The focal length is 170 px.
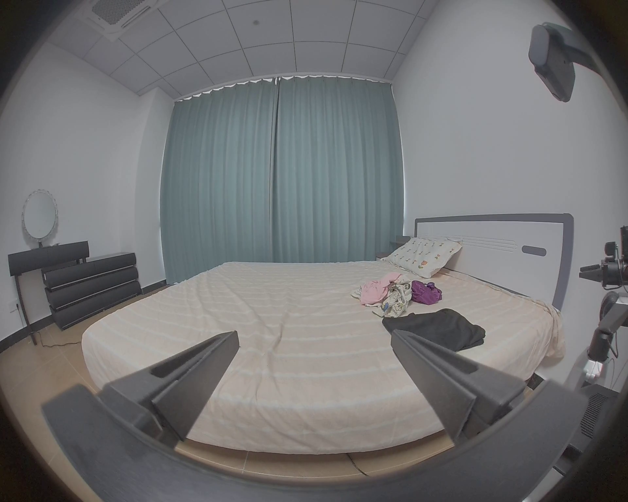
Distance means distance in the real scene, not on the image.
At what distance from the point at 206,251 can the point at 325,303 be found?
192.3 cm

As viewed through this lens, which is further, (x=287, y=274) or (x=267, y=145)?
(x=267, y=145)

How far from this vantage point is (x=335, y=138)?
183.4cm

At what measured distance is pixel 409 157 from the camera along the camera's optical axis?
1.678 meters

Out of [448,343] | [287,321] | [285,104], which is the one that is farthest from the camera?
[285,104]

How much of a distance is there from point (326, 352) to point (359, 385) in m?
0.140

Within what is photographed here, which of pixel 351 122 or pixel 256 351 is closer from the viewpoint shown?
pixel 256 351

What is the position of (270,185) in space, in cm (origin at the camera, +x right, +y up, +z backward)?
(-50.1, 77.7, -188.5)

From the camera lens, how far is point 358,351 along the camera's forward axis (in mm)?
432

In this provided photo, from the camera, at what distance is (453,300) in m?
0.682

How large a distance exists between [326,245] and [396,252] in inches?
31.43

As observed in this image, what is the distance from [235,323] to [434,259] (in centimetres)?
129.9

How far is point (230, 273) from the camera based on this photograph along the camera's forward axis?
1234 millimetres

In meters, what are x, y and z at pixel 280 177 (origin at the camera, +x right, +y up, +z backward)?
(-0.392, 0.871, -1.891)

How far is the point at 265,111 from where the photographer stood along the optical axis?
1.753 m

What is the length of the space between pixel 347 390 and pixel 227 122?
2.752m

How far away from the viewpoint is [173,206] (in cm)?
188.4

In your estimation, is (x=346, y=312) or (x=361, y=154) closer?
(x=346, y=312)

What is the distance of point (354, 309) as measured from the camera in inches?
27.27

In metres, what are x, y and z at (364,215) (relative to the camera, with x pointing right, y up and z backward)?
(0.615, 0.432, -1.974)

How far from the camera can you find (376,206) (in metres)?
1.965

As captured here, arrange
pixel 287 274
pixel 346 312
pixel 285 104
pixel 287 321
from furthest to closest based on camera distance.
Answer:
pixel 285 104, pixel 287 274, pixel 346 312, pixel 287 321

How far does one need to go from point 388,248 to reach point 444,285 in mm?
1192
